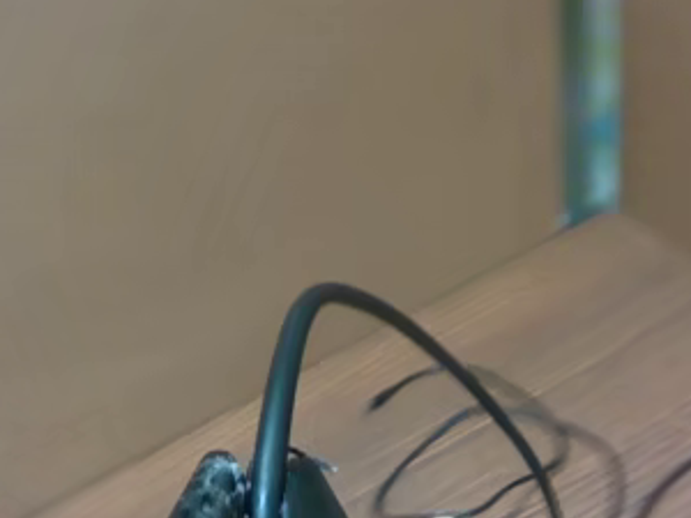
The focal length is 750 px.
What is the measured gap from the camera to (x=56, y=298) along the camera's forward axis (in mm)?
654

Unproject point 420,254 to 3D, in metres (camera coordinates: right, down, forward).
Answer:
(0.080, -0.006, 0.832)

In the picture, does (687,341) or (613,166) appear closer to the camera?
(687,341)

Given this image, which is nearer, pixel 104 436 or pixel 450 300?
pixel 104 436

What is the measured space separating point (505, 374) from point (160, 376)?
35.1cm

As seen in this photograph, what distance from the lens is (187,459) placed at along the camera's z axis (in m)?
0.789

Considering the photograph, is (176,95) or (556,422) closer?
(176,95)

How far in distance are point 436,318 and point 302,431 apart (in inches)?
7.79

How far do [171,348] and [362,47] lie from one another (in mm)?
347

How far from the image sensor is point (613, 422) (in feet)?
2.349

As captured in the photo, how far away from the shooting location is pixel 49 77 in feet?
1.813

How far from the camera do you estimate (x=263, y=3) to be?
60.4 cm

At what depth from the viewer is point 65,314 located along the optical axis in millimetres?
667

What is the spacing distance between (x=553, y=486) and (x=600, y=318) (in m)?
0.203

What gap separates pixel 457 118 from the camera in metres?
0.761

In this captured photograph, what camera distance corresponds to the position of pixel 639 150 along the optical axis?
2.754 ft

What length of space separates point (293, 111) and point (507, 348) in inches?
13.40

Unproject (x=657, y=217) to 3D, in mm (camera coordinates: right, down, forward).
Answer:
(346, -48, 867)

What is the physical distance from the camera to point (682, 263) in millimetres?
838

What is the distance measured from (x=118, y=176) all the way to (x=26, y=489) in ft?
1.168

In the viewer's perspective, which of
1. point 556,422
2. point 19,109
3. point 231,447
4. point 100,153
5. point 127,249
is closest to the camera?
point 19,109

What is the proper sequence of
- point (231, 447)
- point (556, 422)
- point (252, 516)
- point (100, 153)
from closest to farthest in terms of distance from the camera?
point (252, 516) < point (100, 153) < point (556, 422) < point (231, 447)

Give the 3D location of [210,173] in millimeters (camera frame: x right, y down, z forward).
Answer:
(-122, -77, 662)
